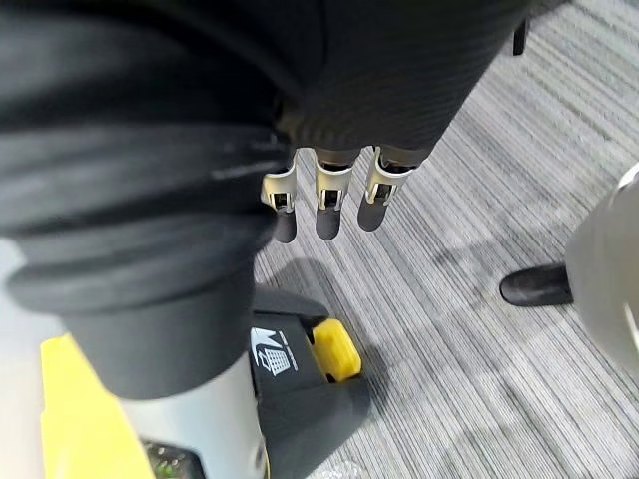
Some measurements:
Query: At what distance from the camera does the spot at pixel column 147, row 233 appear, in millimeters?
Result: Looks like 48 mm.
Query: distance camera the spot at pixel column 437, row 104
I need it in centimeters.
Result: Its depth is about 6.3 cm.
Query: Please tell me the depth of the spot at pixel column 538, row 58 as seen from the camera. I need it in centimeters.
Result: I'd estimate 59.6 cm.
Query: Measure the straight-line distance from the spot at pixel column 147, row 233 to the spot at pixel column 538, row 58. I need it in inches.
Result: Approximately 32.6 in.
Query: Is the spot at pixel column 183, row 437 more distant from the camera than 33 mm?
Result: Yes
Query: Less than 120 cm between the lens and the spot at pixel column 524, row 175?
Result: Yes
